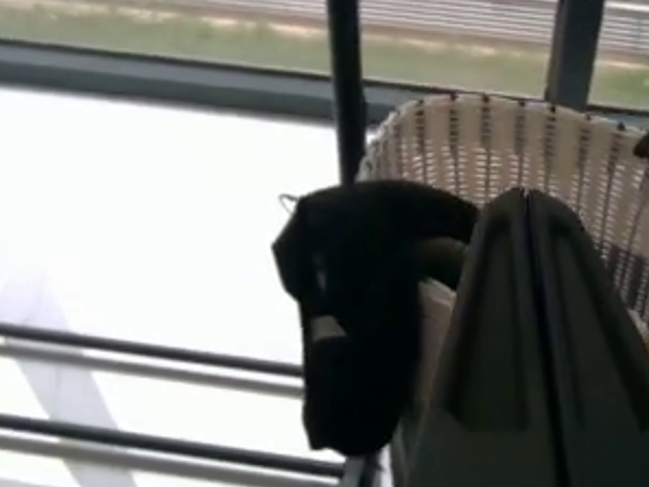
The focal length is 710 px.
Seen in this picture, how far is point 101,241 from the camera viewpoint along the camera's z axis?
4.139 ft

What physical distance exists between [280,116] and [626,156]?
0.926 metres

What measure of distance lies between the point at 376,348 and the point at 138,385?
0.609 meters

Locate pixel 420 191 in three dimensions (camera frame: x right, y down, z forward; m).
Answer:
(0.072, -0.039, 0.516)

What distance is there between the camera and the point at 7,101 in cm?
160.3

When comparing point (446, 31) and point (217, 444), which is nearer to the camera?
point (217, 444)

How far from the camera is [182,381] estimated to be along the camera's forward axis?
1.036 metres

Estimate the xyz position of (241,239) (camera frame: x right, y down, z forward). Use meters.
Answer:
(-0.132, -0.008, 1.239)

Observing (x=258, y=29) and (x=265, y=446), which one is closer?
(x=265, y=446)

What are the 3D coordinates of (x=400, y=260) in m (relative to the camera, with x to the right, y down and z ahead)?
(0.055, 0.012, 0.492)

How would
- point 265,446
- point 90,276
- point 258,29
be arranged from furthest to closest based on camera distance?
1. point 258,29
2. point 90,276
3. point 265,446

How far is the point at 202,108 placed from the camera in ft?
5.063

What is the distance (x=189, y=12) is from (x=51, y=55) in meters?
0.324

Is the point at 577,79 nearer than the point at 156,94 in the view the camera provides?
Yes

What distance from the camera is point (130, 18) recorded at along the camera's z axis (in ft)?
5.142

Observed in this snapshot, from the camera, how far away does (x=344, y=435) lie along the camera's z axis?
1.795ft

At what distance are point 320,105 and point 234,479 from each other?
80.4 cm

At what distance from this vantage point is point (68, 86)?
1617mm

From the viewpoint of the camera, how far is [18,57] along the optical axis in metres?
1.629

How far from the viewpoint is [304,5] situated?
1437 millimetres

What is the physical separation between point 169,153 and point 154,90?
0.205 metres

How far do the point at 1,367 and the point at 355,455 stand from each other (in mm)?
706

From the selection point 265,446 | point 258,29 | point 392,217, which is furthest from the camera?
point 258,29
